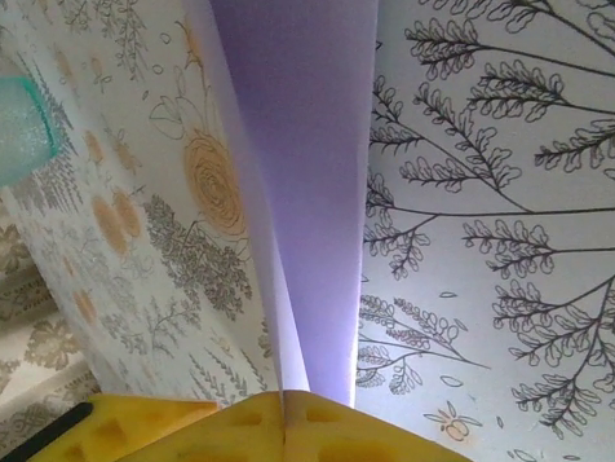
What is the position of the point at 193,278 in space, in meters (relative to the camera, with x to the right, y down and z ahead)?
(-0.055, 0.023, 0.239)

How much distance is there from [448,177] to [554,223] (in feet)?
0.075

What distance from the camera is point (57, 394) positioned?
0.638m

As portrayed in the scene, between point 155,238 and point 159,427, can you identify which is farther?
point 155,238

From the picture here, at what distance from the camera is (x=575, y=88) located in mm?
84

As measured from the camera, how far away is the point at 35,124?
0.291 m

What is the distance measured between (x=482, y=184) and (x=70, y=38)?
20.7cm

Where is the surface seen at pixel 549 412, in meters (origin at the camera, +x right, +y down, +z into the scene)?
(0.054, 0.041, 0.116)

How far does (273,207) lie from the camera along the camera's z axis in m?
0.151

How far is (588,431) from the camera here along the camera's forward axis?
0.111 m

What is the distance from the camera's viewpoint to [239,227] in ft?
0.605

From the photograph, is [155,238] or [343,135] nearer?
[343,135]

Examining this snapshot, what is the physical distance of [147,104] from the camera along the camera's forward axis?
0.197 meters

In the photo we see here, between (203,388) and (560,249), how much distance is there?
0.246 meters

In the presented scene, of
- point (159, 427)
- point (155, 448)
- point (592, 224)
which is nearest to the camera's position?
point (155, 448)

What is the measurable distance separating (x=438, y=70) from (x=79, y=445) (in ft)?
0.485

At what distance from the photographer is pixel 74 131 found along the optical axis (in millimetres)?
278
